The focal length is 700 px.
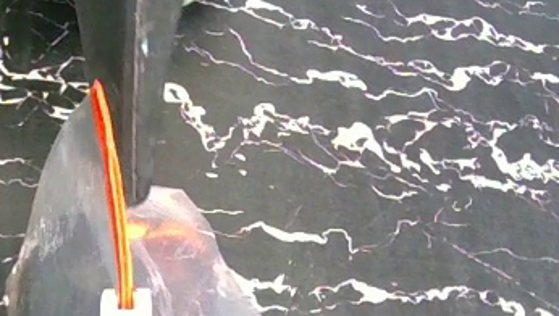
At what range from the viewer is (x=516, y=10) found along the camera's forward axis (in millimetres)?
728

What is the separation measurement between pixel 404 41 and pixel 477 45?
83 millimetres

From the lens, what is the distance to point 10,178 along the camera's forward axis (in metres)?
0.40

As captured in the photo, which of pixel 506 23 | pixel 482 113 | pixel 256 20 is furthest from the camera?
pixel 506 23

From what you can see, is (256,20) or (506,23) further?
(506,23)

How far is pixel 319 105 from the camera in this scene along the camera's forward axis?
21.49 inches

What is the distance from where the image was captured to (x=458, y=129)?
0.60m

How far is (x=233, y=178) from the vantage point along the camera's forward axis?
0.48 metres

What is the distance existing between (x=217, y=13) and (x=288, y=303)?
230mm

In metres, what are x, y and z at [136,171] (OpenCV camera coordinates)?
(-0.031, 0.003, 0.148)

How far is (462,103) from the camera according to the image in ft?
2.05

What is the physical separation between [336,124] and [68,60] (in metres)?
0.20

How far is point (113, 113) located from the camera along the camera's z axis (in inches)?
5.93

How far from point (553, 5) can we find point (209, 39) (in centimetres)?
39.7

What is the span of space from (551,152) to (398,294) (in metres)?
0.23

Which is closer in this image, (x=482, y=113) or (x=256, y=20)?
(x=256, y=20)

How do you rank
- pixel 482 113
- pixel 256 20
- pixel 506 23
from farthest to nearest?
1. pixel 506 23
2. pixel 482 113
3. pixel 256 20

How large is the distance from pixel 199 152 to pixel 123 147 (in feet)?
1.07

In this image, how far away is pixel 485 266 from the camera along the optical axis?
21.40 inches

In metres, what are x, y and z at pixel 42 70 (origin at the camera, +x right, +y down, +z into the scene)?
(-0.154, -0.057, 0.447)

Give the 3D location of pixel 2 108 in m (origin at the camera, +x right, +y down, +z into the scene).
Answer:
(-0.171, -0.031, 0.420)

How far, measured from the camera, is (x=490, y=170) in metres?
0.60
